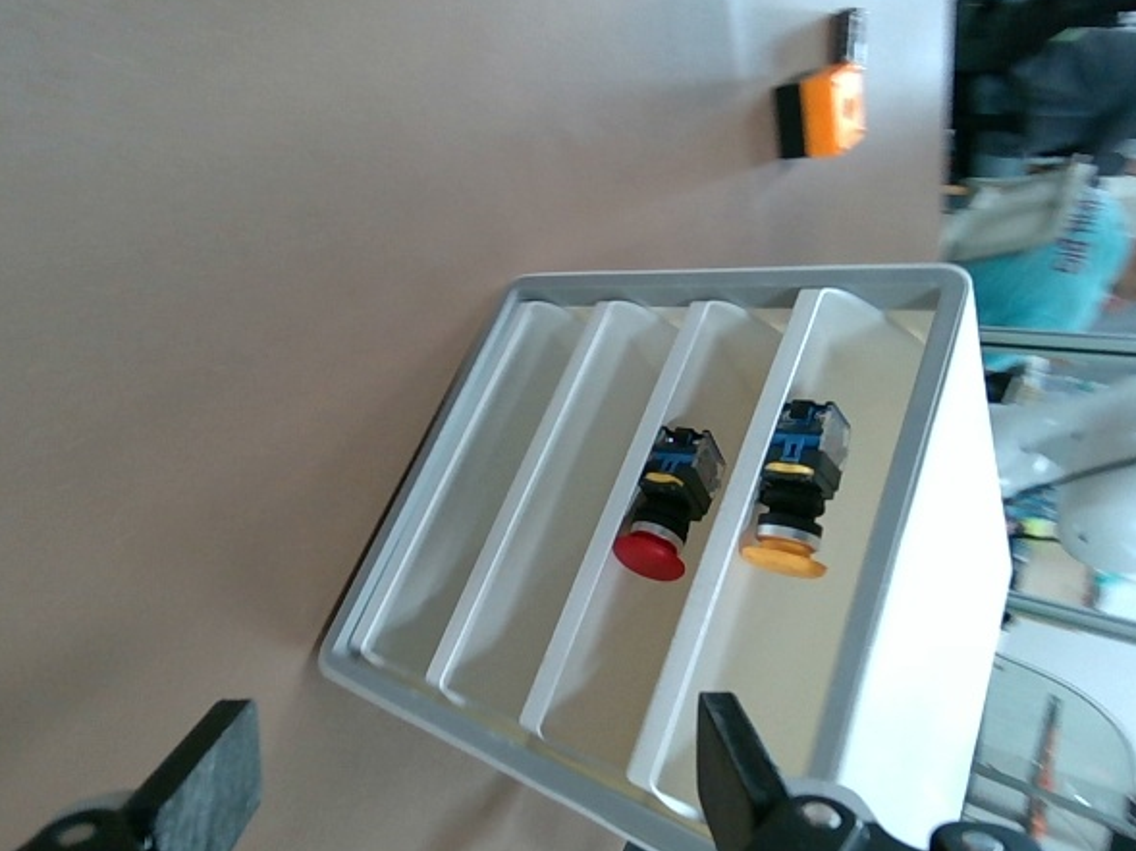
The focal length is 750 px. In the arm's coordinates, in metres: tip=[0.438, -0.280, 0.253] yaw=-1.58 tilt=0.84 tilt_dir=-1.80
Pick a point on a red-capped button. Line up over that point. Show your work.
Red-capped button: at (645, 552)
Going straight down, the gripper lands at: (78, 482)
Offset right in the image ~ 0.196 m
Offset up in the image ~ -0.052 m
Image right, in the arm's axes = (cos(yaw), sin(yaw)) = (cos(-1.58), sin(-1.58)) = (-0.009, -1.000)
Image up, in the arm's axes = (-sin(yaw), cos(yaw)) = (1.000, -0.009)
Move = offset right * image right + offset up * image up = 0.196 * (-0.009, -1.000) + (-0.052) * (1.000, -0.009) = (-0.054, -0.196) m
New position = tip + move = (0.438, -0.280) + (-0.054, -0.196) = (0.384, -0.476) m
Length of the move = sqrt((-0.054)**2 + (-0.196)**2) = 0.203 m
Lined up to begin with (within 0.02 m)? 0.203 >= 0.02, so no
